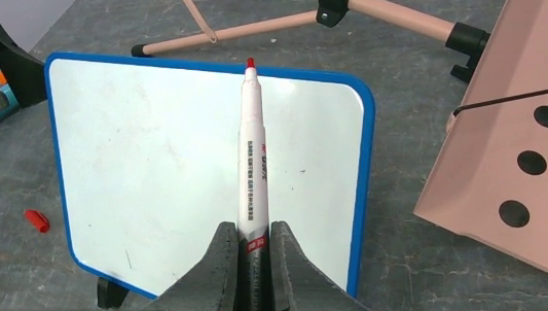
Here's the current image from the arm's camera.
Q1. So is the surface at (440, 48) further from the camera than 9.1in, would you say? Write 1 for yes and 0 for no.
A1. 1

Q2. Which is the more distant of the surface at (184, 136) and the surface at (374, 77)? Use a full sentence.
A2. Of the two, the surface at (184, 136) and the surface at (374, 77), the farther is the surface at (374, 77).

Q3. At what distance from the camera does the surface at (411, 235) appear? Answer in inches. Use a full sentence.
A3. The z-distance from the camera to the surface at (411, 235) is 14.8in.

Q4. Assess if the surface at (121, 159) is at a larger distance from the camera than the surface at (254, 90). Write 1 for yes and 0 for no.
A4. 1

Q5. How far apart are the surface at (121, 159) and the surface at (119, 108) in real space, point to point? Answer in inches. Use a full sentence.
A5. The Euclidean distance from the surface at (121, 159) to the surface at (119, 108) measures 1.7in.

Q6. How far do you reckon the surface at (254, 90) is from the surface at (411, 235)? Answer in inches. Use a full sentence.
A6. Between the surface at (254, 90) and the surface at (411, 235), the distance is 10.1in.

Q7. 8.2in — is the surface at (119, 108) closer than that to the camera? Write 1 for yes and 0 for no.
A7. 0

